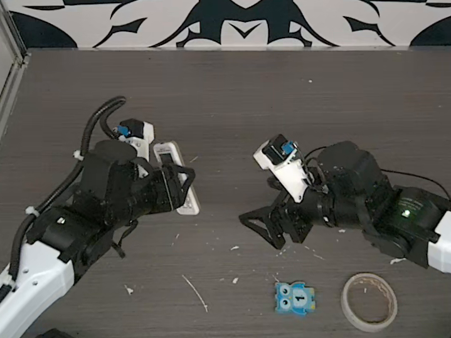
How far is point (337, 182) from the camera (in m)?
0.592
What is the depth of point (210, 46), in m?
1.271
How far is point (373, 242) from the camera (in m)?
0.589
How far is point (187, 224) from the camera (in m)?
0.920
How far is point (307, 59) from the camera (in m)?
1.251
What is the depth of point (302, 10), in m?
1.187
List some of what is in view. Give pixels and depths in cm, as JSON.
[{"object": "blue owl figure", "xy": [298, 297], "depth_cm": 82.9}]
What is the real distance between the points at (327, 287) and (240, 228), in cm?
24.3
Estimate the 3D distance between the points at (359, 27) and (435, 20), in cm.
19.2
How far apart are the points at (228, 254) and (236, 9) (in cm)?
58.8
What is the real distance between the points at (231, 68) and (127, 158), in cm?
65.0
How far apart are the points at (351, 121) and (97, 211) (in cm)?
67.7
